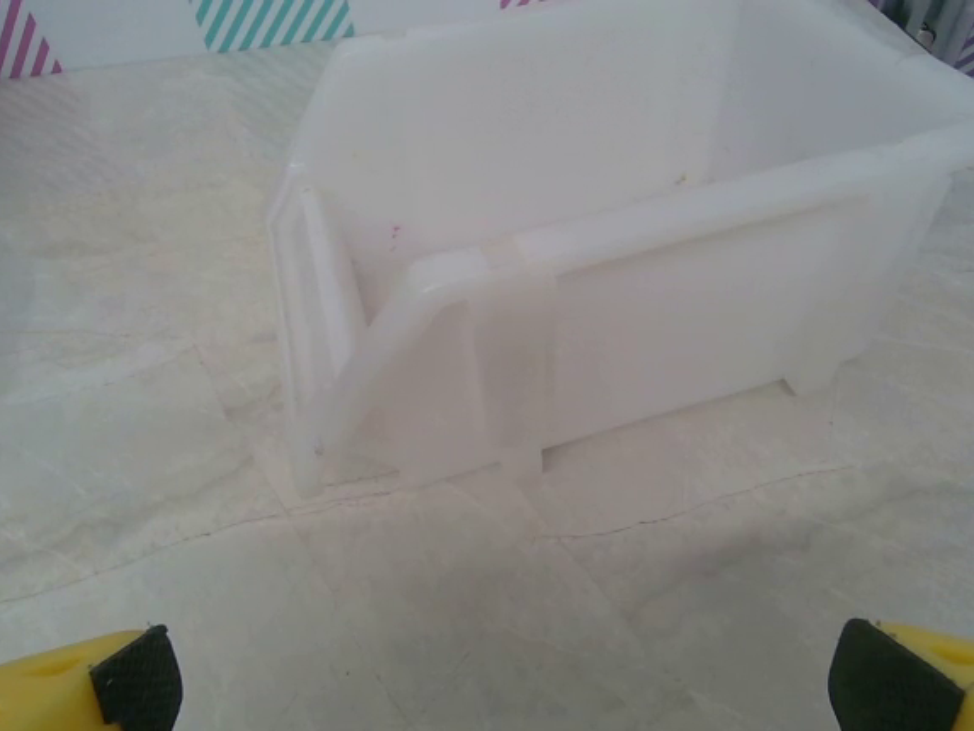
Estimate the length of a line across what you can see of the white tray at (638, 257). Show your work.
Real span ~ 18.2 cm
Edge pixels: (276, 265), (939, 202)
Span in pixels = sqrt((939 - 276)**2 + (265 - 202)**2) = 666 px
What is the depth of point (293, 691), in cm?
15.7
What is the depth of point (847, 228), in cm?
15.4
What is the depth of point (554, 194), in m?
0.25
